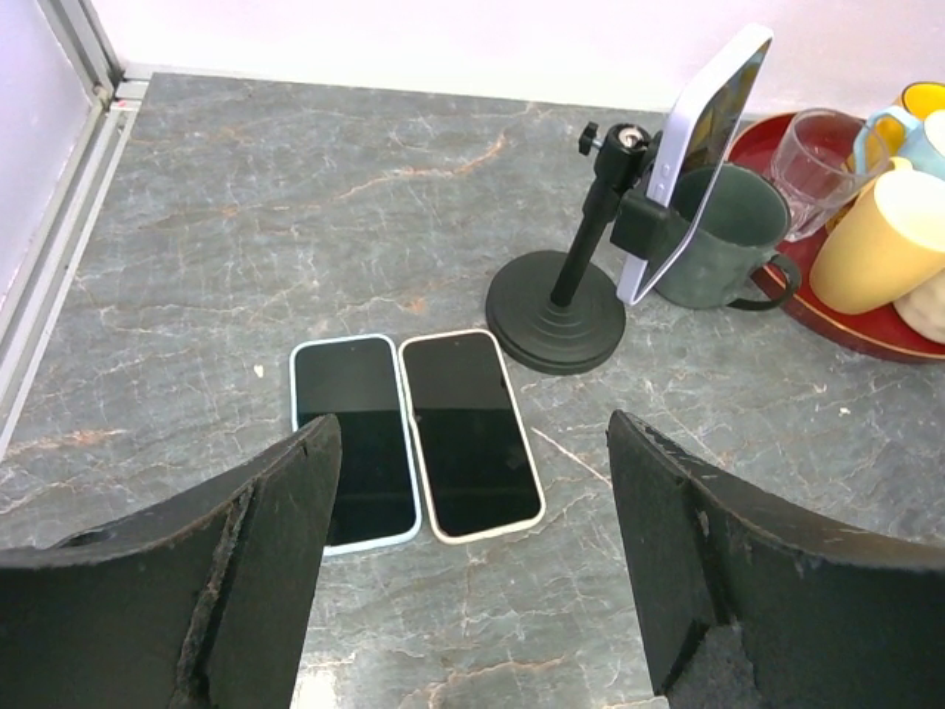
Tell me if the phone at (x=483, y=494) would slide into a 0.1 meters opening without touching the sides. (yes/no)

yes

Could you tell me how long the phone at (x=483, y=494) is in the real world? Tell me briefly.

That's around 0.150 meters.

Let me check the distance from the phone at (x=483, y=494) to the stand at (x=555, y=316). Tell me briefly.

It comes to 0.148 meters.

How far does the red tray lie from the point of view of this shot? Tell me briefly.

It's roughly 0.494 meters from the lens.

